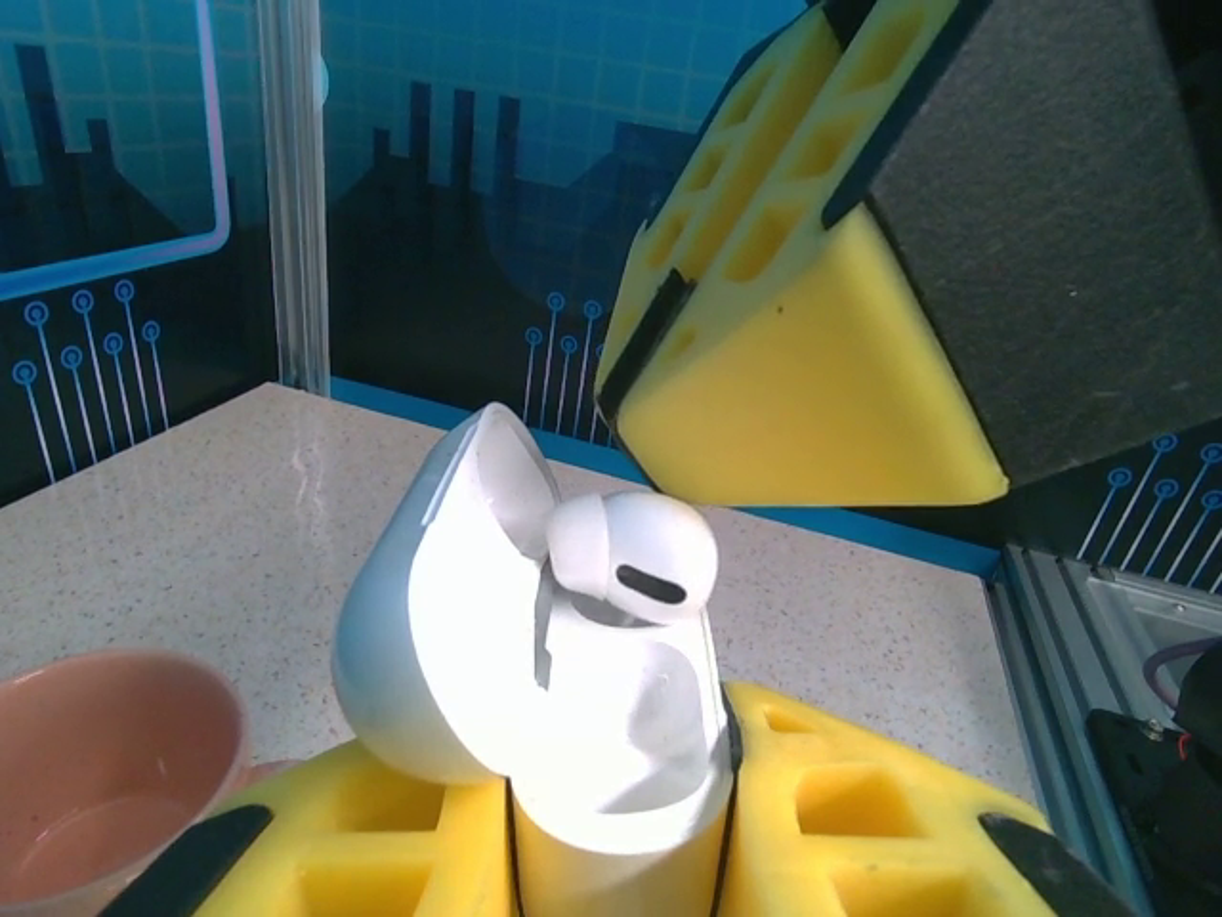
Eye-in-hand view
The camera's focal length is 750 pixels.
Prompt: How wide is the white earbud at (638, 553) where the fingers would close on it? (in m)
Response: Just about 0.013 m.

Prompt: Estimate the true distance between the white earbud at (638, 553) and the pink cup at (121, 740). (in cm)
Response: approx 35.8 cm

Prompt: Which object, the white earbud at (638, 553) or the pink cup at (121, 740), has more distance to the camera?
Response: The pink cup is the farther one.

